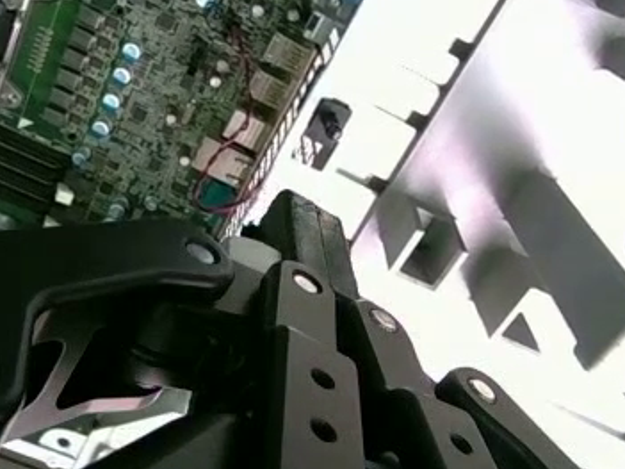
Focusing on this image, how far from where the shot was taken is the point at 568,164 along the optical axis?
0.381m

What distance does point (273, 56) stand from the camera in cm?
31.7

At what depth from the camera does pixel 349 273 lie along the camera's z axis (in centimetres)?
14.4

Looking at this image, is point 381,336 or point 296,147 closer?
point 381,336

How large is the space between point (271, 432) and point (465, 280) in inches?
13.57

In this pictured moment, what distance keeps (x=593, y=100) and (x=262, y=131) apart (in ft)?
0.551

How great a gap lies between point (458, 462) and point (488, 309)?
312mm

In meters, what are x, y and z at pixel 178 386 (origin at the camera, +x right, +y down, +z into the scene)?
(-0.021, 0.024, 0.110)

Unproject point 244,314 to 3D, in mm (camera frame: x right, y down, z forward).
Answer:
(-11, 13, 113)

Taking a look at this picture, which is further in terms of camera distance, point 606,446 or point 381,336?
point 606,446

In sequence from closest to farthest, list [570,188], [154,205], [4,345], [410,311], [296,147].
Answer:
[4,345] → [296,147] → [154,205] → [570,188] → [410,311]

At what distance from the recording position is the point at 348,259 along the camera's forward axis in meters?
0.150

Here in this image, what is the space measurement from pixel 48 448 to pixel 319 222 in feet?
0.497

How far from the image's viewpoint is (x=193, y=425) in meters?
0.085

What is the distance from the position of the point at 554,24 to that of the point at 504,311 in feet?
0.470

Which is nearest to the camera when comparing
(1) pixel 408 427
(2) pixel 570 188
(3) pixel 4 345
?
(3) pixel 4 345

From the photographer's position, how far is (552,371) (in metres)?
0.454

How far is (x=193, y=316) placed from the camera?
10.9 centimetres

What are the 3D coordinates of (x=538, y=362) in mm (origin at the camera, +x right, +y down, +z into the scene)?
(140, 81, 450)

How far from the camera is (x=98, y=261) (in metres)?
0.100

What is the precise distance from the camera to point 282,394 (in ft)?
0.287

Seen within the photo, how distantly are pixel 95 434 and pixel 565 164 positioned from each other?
0.889 ft

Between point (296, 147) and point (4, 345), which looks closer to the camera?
point (4, 345)
